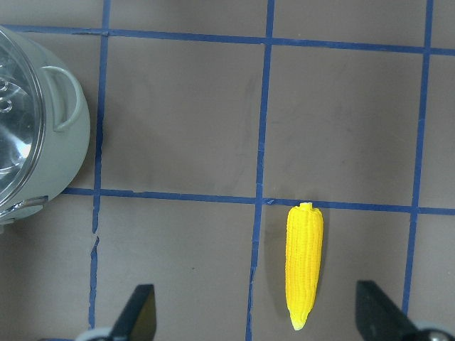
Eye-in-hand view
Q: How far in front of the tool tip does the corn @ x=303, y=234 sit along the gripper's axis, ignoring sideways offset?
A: 0.290 m
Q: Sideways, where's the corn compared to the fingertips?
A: 0.088 m right
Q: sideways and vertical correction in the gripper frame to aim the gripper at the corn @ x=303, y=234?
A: 0.088 m right / 0.059 m down
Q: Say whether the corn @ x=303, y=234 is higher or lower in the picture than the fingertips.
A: higher
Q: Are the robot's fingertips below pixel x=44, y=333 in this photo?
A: no
